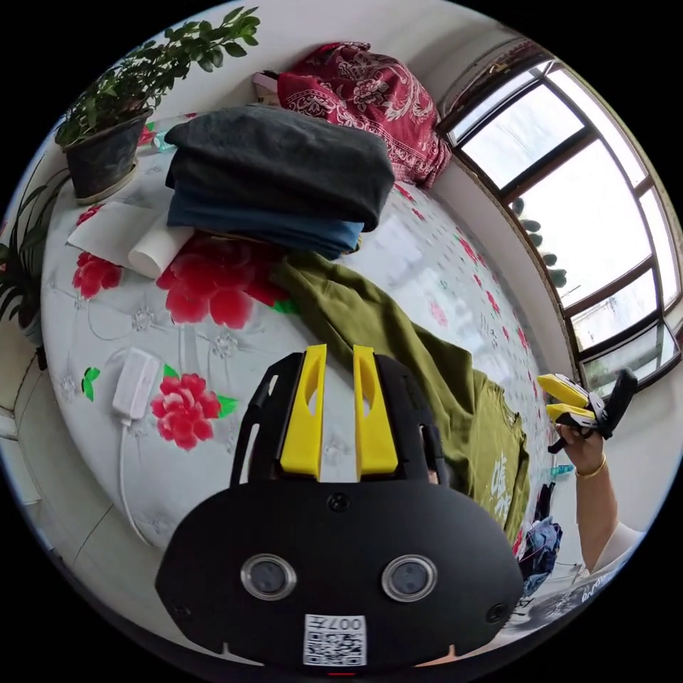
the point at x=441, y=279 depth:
55 centimeters.
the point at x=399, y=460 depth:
6 centimeters.
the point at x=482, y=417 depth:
42 centimeters.
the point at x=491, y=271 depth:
118 centimeters.
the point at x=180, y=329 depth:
18 centimeters.
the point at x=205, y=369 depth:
18 centimeters.
